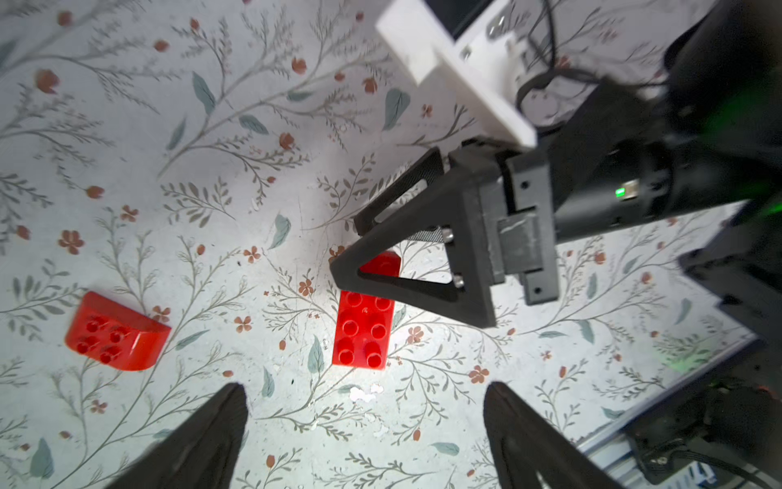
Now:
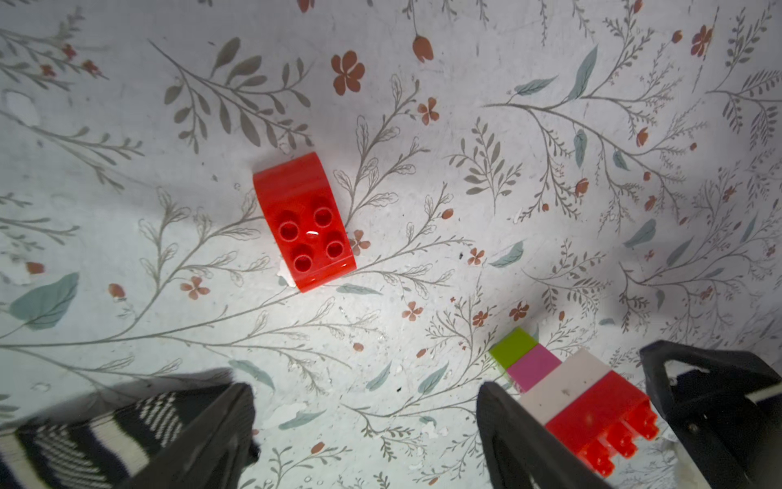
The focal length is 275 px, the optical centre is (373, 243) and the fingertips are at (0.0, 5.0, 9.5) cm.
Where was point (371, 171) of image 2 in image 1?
[130, 271]
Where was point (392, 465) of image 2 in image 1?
[354, 443]
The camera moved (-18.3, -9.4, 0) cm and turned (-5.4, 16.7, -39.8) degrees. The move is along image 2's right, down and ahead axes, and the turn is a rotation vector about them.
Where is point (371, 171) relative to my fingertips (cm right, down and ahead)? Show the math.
In image 1: (130, 271)
Lens distortion: small
With the camera's turn undone = (130, 271) rotated by (5.4, -16.7, 39.8) degrees = (-1, -14)
Disparity in x = -1 - 371 = -372 px
Pixels from centre = -1 - 373 = -374 px
Depth = (focal length * move right - pixels from centre * move ahead) / disparity = (275 * (-18.3) - (-374) * 0) / (-372) = (-5032.5 - 0) / (-372) = -5032.5 / (-372) = 13.5 cm
Right of the camera ~ -0.1 cm
Down from the camera ~ -3.3 cm
From the fingertips = (right, down, depth) - fingertips = (-0.1, -3.3, 13.5) - (0.0, 5.0, 9.5) = (-0.1, -8.3, 4.0) cm
Between the fingers? no
